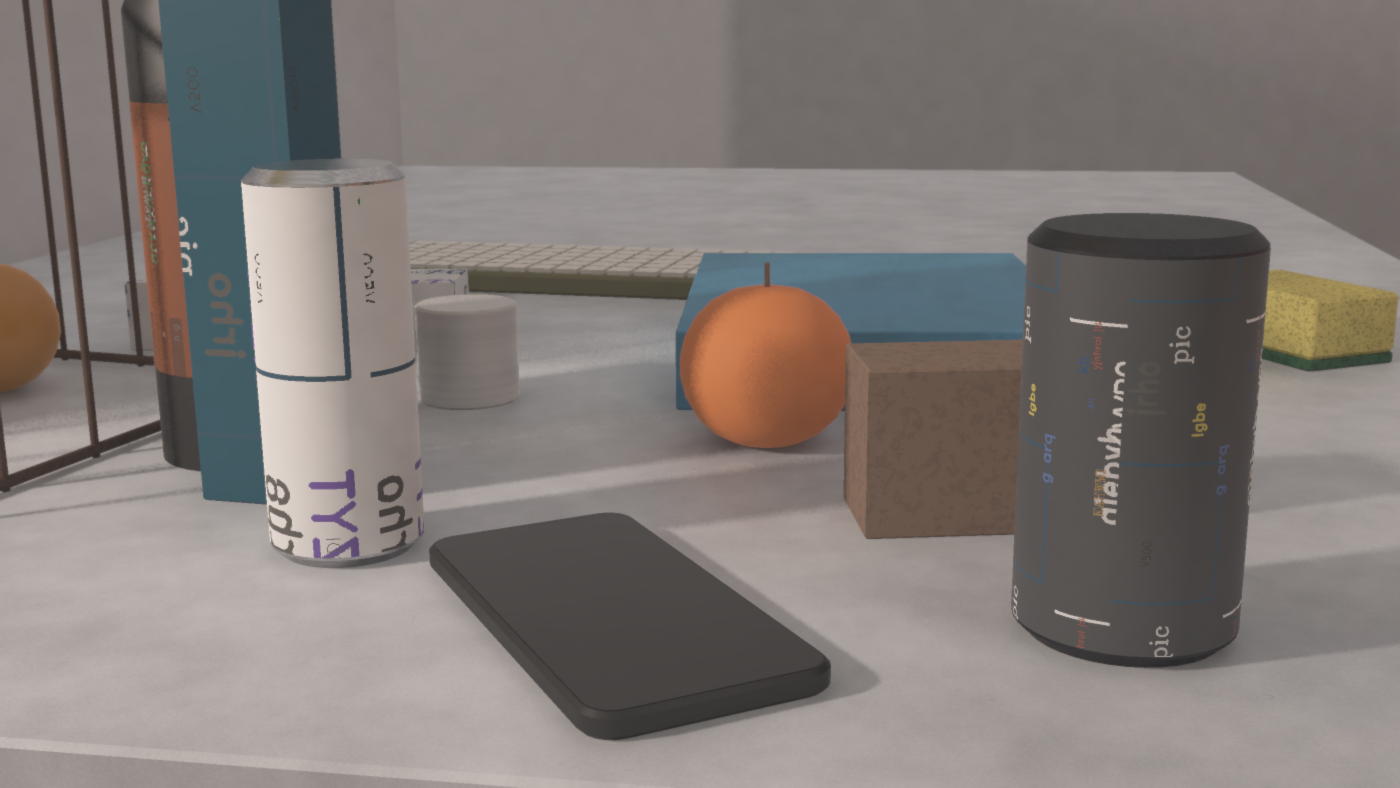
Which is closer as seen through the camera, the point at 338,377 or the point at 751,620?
the point at 751,620

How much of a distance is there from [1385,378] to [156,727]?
62.7 cm

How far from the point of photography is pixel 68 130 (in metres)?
1.255

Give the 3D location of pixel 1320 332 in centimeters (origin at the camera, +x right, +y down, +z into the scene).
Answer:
(32.2, -3.2, 77.9)

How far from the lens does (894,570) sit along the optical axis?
0.503 m

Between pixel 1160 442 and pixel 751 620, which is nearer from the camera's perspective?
pixel 1160 442

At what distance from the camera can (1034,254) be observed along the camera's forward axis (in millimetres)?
422

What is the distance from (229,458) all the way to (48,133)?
2.551ft

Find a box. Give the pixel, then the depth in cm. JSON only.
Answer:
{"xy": [932, 437], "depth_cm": 52.6}

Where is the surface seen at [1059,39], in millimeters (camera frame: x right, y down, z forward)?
(725, -715, 3027)

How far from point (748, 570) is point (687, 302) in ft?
0.973

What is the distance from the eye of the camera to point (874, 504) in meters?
0.530

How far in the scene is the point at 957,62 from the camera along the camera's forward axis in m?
3.067

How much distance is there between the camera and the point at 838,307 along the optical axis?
762mm

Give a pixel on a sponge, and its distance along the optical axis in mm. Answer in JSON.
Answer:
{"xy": [1326, 323], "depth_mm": 780}

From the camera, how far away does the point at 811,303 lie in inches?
24.86

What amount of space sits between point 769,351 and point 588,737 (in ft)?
0.841

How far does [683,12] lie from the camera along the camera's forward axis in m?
3.128

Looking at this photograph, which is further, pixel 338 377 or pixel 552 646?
pixel 338 377
